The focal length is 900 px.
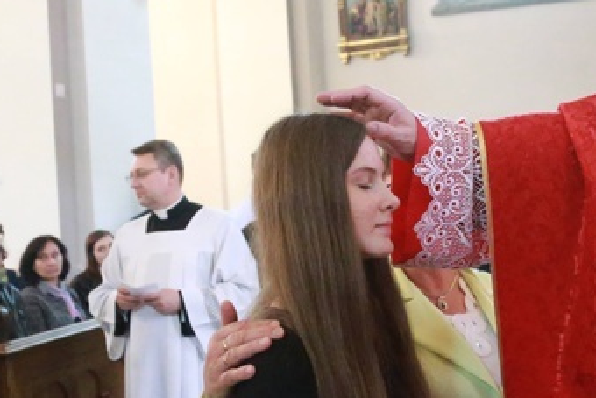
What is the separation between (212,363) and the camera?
150 cm

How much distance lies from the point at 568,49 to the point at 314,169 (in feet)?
27.8

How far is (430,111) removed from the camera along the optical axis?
9.41m

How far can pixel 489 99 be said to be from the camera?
969cm

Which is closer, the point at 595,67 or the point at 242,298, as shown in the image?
the point at 242,298

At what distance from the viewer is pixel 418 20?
32.7 feet

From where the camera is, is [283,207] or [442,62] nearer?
[283,207]

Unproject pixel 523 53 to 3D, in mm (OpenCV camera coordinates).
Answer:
(2471, -1597, 9605)

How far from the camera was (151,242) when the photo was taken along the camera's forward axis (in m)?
4.28

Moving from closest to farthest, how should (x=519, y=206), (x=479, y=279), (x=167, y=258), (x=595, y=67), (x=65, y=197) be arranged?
(x=519, y=206) → (x=479, y=279) → (x=167, y=258) → (x=65, y=197) → (x=595, y=67)

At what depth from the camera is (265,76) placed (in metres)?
9.78

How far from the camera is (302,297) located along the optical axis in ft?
5.12

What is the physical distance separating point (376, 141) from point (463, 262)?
0.29m

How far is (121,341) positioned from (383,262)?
2828mm

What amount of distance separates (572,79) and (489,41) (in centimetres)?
99

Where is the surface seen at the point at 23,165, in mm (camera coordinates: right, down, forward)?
(-2044, -255, 6928)

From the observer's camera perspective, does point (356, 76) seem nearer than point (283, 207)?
No

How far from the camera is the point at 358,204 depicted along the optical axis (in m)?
1.61

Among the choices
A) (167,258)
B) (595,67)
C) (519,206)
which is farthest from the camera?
(595,67)

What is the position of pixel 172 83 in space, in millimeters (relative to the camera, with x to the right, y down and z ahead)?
(-1453, -1358, 10613)

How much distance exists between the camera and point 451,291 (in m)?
2.19

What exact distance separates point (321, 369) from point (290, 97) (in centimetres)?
836

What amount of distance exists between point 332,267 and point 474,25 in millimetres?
8631
